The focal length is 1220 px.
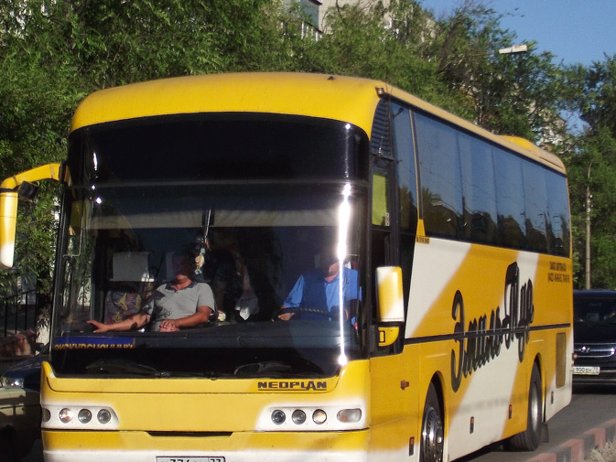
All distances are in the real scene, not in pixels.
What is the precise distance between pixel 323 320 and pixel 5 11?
8.94 meters

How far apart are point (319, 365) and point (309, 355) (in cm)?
10

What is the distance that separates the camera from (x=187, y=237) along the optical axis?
8.50 metres

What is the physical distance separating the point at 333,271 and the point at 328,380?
0.75 m

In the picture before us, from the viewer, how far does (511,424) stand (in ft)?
43.1

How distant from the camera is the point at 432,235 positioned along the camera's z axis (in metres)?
10.2

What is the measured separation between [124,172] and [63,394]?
1.65m

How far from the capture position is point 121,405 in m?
8.43

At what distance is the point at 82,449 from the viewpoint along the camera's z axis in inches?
334

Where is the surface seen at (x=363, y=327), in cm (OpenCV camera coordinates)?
(39, 67, 838)

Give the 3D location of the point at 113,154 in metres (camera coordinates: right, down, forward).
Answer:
(-1.42, -0.56, 8.93)

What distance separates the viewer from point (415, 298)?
31.5ft

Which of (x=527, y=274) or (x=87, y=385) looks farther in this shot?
(x=527, y=274)

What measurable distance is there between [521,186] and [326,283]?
20.6 ft

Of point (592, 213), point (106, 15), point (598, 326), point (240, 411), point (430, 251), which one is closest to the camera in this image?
point (240, 411)

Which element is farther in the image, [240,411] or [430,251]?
[430,251]

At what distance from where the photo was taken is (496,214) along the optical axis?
12.7m

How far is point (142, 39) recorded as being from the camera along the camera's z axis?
17.5 metres

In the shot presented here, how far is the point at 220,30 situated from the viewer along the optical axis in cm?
2009

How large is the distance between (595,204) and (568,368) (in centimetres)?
3326

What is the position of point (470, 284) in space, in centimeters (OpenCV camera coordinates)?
(153, 50, 1143)

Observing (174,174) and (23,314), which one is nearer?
(174,174)

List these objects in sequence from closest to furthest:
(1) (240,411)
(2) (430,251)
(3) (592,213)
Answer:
(1) (240,411), (2) (430,251), (3) (592,213)
